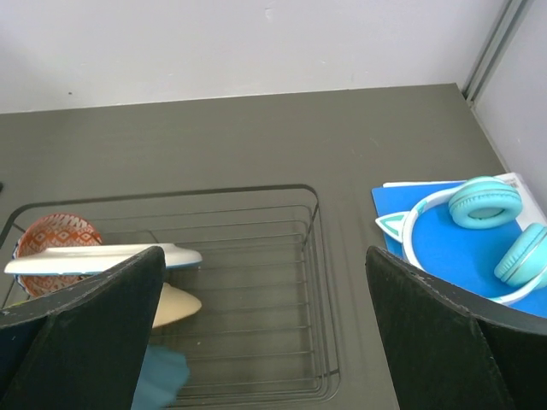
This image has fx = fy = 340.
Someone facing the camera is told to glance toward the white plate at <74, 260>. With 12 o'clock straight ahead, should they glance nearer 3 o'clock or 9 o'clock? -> 3 o'clock.
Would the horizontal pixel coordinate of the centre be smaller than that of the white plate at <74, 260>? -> No.
